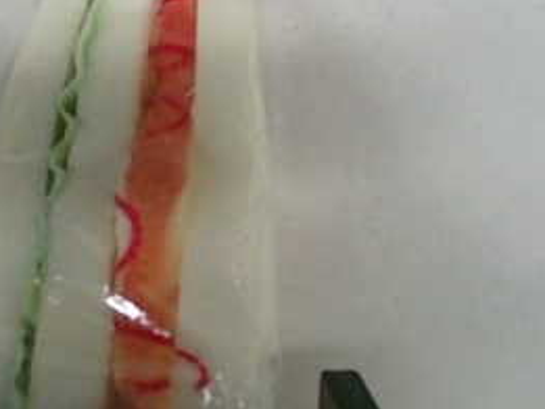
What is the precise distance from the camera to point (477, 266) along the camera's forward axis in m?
0.199

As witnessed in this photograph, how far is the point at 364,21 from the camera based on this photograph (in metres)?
0.182

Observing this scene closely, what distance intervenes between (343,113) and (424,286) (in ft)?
0.153

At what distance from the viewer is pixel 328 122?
0.189 m

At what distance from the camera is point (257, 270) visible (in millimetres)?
146

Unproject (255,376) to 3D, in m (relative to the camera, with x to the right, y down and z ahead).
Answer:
(-0.003, 0.028, 0.138)

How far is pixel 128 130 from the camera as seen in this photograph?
15.4cm

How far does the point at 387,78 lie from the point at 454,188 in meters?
0.030

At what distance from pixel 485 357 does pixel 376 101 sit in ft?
0.225

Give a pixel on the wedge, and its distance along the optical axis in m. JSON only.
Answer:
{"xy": [115, 322], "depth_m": 0.137}

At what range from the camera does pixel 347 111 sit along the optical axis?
0.188 metres

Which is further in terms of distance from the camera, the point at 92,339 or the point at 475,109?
the point at 475,109

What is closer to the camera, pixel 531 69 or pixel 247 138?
pixel 247 138

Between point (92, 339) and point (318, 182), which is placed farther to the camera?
point (318, 182)

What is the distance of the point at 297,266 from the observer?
200mm

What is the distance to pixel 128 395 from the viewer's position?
0.133m

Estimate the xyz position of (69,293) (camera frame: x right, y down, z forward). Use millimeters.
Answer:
(-35, 15, 139)

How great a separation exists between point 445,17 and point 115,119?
78 mm
